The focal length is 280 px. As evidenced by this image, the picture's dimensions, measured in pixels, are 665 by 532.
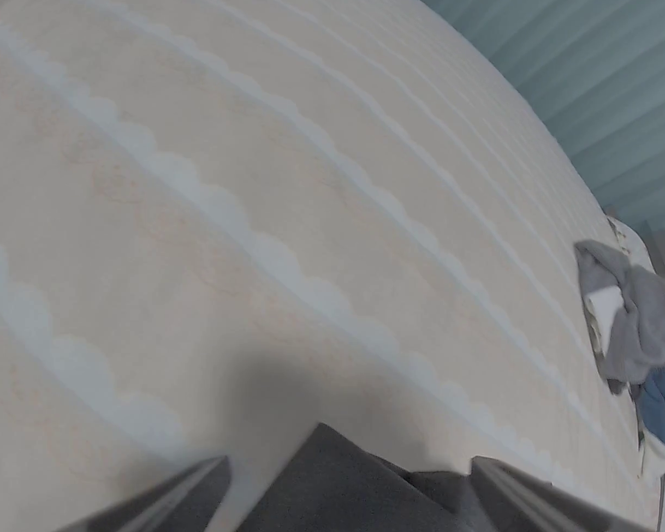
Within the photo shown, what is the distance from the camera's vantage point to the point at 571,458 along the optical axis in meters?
0.164

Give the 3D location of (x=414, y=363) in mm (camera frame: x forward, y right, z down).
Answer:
(126, 39, 46)

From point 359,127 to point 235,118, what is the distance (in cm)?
8.2

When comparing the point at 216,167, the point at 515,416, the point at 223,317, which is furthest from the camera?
the point at 515,416

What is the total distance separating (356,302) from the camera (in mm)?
126

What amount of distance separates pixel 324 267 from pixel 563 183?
685 mm

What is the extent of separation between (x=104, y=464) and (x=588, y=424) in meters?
0.386

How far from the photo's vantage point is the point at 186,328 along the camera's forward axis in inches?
3.57

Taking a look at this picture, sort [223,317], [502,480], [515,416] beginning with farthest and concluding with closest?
[515,416]
[223,317]
[502,480]

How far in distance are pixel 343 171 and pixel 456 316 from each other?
0.104 metres

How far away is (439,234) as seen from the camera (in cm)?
17.8

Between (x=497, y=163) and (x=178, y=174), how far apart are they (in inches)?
12.83

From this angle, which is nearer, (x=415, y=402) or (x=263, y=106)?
(x=415, y=402)

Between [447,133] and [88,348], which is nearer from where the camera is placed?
[88,348]

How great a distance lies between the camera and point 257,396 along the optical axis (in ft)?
0.297

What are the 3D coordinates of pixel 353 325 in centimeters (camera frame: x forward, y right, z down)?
(12.0, 0.9, 2.5)

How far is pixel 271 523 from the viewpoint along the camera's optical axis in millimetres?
72

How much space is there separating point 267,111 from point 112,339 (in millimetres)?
138

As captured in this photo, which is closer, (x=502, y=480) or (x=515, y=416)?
(x=502, y=480)

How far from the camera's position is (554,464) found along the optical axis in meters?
0.149

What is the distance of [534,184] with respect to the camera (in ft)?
1.182

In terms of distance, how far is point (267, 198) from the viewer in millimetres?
128

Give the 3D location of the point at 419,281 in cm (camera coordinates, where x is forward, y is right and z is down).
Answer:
(15.1, 4.7, 0.7)
